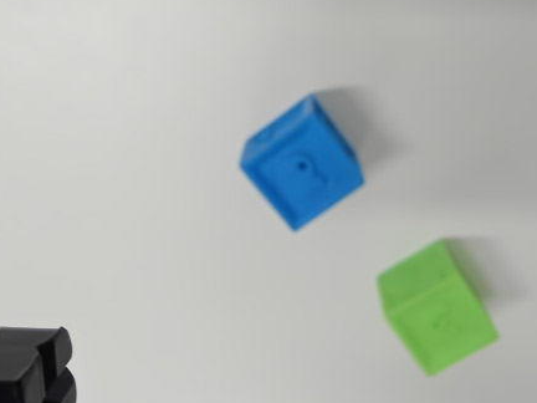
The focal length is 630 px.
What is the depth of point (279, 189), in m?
0.37
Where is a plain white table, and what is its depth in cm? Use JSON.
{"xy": [90, 106], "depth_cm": 39.7}
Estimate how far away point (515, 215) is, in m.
0.43
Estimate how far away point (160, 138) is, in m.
0.41
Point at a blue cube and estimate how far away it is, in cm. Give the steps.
Pixel: (301, 162)
Endpoints: (271, 123), (331, 207)
Apparent size = √((331 − 271)² + (207 − 123)²) = 103 px
Physical size ≈ 6.4 cm
Distance = focal length × physical size / apparent size = 630 × 6.4 / 103 = 39.1 cm
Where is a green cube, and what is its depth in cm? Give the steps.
Pixel: (438, 309)
Endpoints: (404, 261), (461, 357)
Apparent size = √((461 − 404)² + (357 − 261)²) = 112 px
Physical size ≈ 7.3 cm
Distance = focal length × physical size / apparent size = 630 × 7.3 / 112 = 41.1 cm
